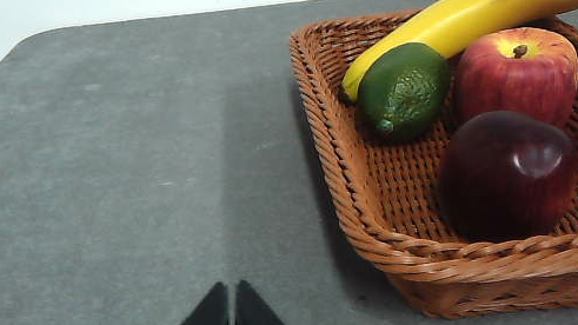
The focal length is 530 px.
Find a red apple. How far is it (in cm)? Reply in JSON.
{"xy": [523, 68], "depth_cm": 30.5}
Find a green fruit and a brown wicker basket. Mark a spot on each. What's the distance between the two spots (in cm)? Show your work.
Green fruit: at (403, 91), depth ≈ 33.7 cm
Brown wicker basket: at (381, 185), depth ≈ 33.1 cm
Offset across the image ≈ 6.1 cm
Depth offset = 33.7 − 33.1 = 0.6 cm
Total distance = √(offset across the image² + depth offset²) = √(6.1² + 0.6²) = 6.1 cm
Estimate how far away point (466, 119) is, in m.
0.34
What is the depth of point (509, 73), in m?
0.31
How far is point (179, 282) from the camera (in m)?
0.29
